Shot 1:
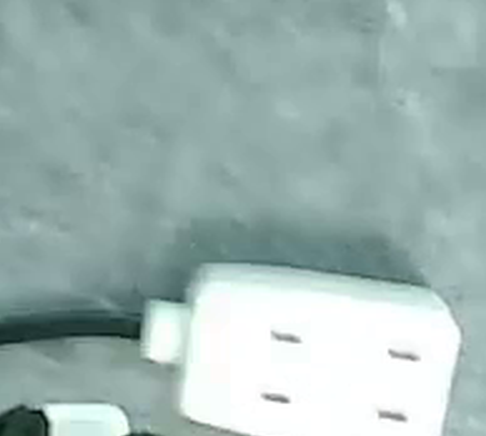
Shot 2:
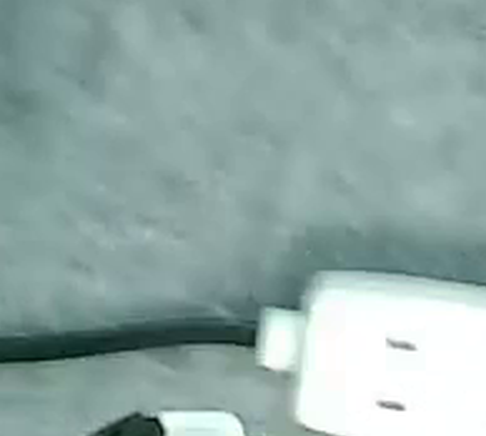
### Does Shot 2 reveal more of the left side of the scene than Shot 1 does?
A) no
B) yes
B) yes

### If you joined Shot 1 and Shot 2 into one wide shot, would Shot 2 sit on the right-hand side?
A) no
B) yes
A) no

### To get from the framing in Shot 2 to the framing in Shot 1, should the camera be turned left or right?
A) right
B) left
A) right

